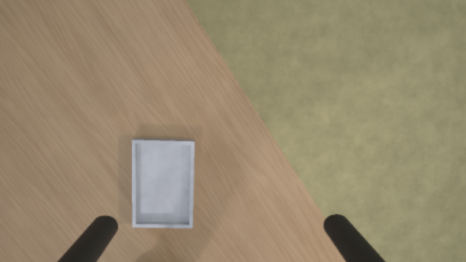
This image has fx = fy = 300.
Question: I need to center on the tray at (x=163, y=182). Shift left or right?
Answer: left

Question: Give me the range from the camera to the tray.
Answer: about 410 millimeters

Question: sideways + vertical offset from gripper axis to pixel (x=263, y=259)
Answer: right 61 millimeters, down 188 millimeters

Question: Looking at the image, does pixel (x=164, y=160) sit to the right of the end effector? (yes/no)
Answer: no

Question: If the end effector travels 150 millimeters straight along where it's pointed, does it stop short of pixel (x=164, y=160)? (yes/no)
Answer: yes

Question: How far ahead, along the approach direction, is pixel (x=263, y=259) from the gripper fingers?
Answer: about 271 millimeters

